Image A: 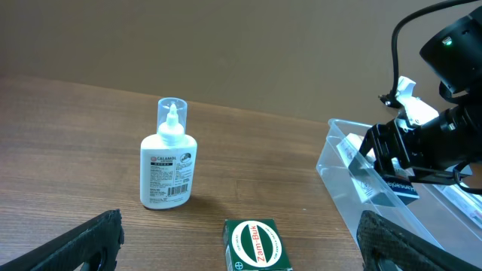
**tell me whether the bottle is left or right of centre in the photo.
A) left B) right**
A

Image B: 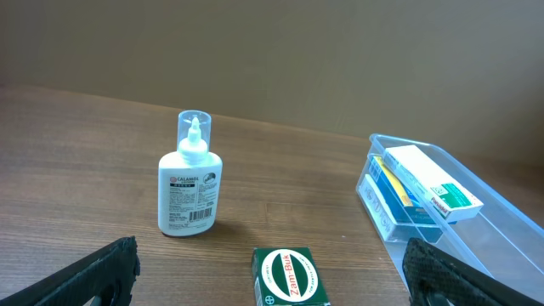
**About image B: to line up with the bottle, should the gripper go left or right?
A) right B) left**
B

